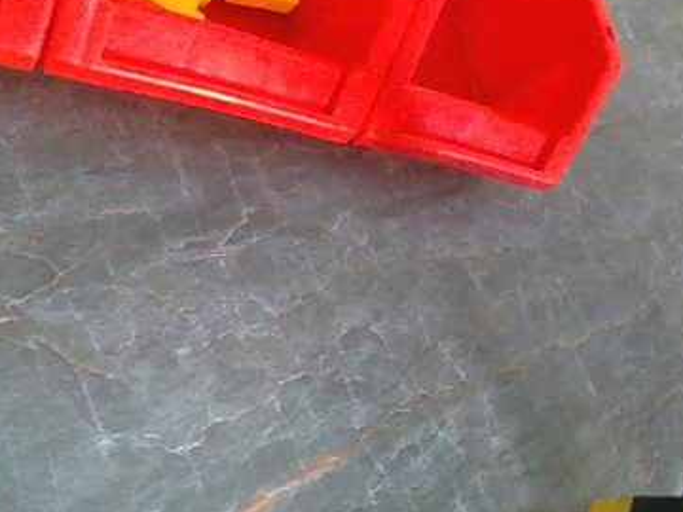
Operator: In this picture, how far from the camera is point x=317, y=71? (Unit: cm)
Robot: roughly 26.8 centimeters
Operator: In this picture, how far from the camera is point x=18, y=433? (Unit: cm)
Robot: roughly 21.2 centimeters
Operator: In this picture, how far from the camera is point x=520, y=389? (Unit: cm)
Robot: roughly 34.6 centimeters
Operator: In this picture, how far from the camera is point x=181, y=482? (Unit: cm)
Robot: roughly 23.7 centimeters
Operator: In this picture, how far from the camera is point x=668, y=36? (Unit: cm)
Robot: roughly 57.7 centimeters
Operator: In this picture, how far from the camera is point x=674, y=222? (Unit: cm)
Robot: roughly 48.4 centimeters
